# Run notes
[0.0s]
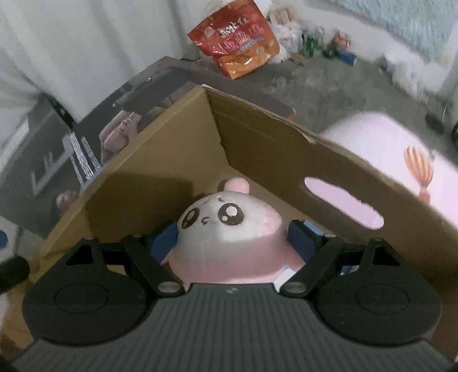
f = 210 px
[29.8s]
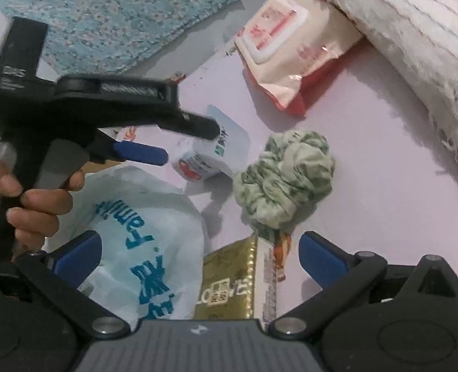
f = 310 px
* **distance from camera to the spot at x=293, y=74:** 28.1 cm.
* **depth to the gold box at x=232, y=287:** 19.9 cm.
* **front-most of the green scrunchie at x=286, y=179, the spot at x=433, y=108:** The spot at x=433, y=108.
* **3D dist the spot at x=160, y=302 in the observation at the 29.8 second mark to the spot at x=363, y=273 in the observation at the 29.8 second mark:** 16.4 cm.
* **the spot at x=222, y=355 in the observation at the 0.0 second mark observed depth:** 3.5 cm.
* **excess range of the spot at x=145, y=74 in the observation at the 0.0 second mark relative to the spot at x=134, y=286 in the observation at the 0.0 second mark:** 47.8 cm.
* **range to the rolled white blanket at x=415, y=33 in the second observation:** 14.6 cm.
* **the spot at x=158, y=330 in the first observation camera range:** 4.0 cm.
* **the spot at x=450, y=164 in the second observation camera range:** 15.3 cm.
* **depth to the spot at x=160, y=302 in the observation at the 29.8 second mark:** 20.9 cm.
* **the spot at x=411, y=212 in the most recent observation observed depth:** 16.3 cm.
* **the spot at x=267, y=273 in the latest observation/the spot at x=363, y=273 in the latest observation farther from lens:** The spot at x=267, y=273 in the latest observation.
